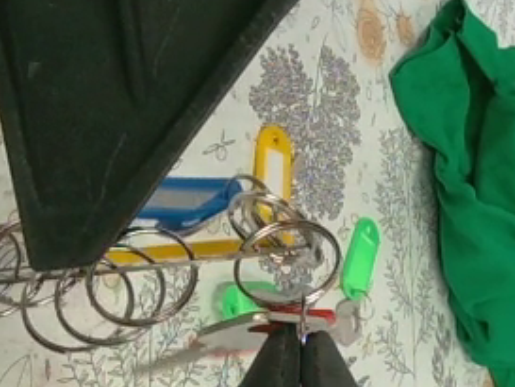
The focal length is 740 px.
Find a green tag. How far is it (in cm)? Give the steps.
Position in the image: (366, 238)
Opposite edges: (352, 299), (368, 220)
Apparent size = √((368 - 352)² + (299 - 220)²) = 81 px
Actual size ≈ 4.6 cm
Distance = focal length × actual size / apparent size = 740 × 4.6 / 81 = 42.0 cm
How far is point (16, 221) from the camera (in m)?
0.245
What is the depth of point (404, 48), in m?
0.447
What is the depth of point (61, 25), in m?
0.120
